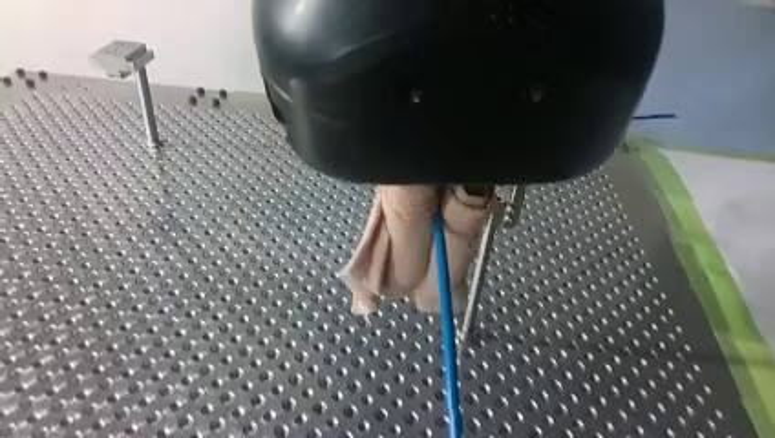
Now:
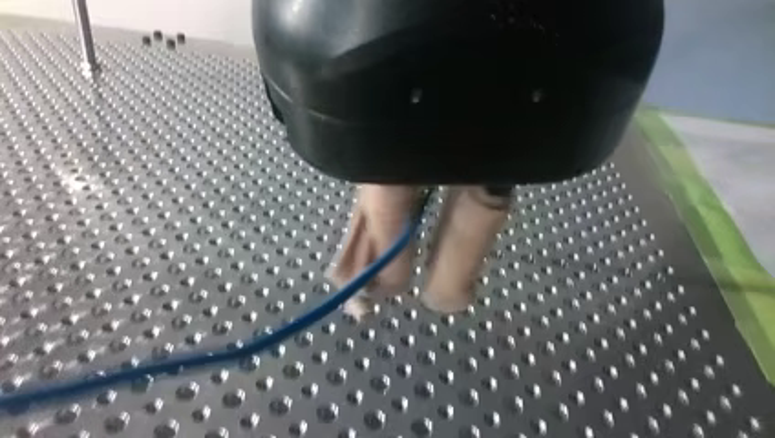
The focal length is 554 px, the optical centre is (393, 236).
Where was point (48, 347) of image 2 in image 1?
out of view
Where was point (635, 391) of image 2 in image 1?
out of view
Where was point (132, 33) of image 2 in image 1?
[176, 91]
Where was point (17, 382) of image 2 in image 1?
out of view
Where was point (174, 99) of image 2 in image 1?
[238, 177]
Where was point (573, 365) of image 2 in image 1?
out of view
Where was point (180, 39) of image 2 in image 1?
[222, 95]
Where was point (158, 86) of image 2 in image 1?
[220, 161]
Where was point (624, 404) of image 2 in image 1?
out of view
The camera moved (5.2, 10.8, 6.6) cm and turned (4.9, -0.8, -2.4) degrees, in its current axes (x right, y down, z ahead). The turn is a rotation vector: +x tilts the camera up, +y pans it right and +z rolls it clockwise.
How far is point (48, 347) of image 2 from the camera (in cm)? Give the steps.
In image 1: out of view, so can't triangulate
Estimated depth ≈ 25.6 cm
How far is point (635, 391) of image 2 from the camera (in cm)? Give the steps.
In image 1: out of view, so can't triangulate
Estimated depth ≈ 26.8 cm
